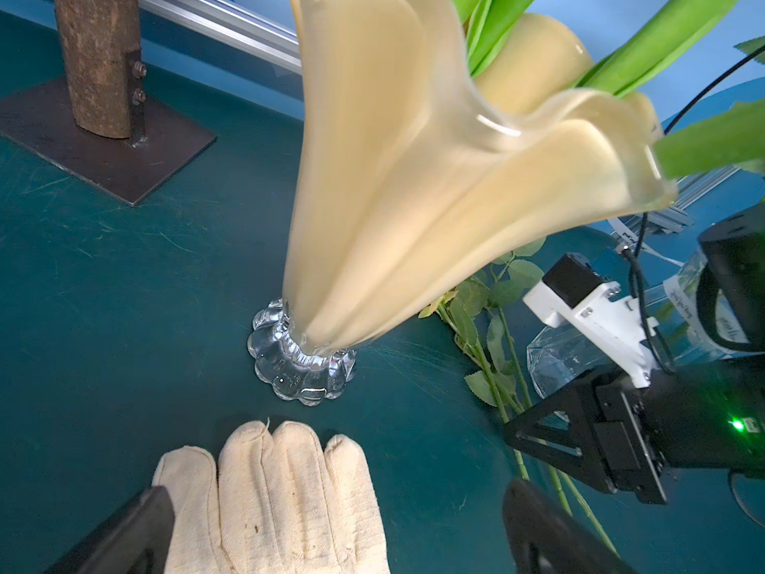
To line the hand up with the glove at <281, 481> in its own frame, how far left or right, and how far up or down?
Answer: Move the gripper 0.035 meters left and 0.101 meters down.
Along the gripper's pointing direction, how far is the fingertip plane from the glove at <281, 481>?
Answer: Still 0.073 meters.
